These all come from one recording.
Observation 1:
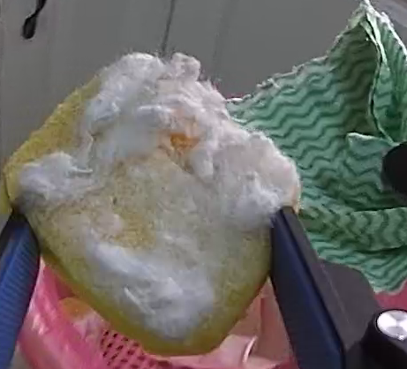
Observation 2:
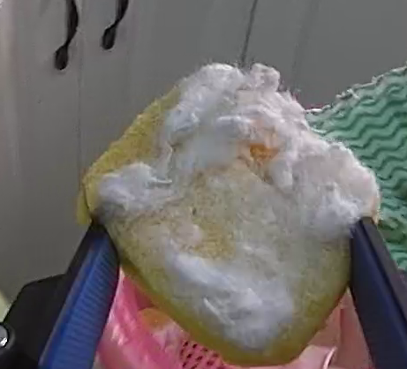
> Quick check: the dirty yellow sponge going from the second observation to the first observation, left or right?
left
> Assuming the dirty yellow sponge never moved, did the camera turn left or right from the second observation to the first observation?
right
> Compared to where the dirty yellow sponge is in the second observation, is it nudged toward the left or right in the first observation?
left
